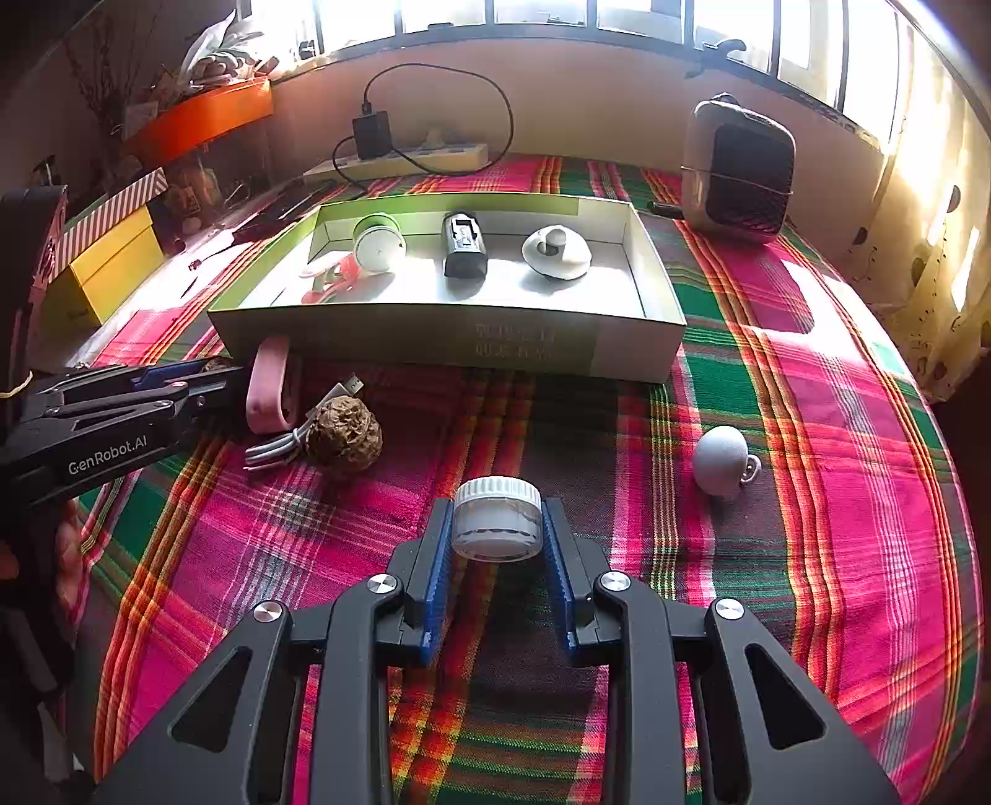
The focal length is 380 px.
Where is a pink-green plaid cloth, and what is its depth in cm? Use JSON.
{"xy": [191, 546], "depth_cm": 11.8}
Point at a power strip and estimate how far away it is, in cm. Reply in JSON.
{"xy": [452, 158], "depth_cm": 38.7}
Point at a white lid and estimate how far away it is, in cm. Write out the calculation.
Pixel: (493, 485)
Edges: (456, 491), (539, 493)
Size in pixels = √((539 - 456)² + (493 - 491)²) = 83 px
Real size ≈ 2.5 cm
Depth = focal length · real size / size in pixels = 380 · 2.5 / 83 = 11.4 cm
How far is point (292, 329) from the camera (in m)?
0.166
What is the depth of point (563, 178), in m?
0.379
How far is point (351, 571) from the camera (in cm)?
11.6
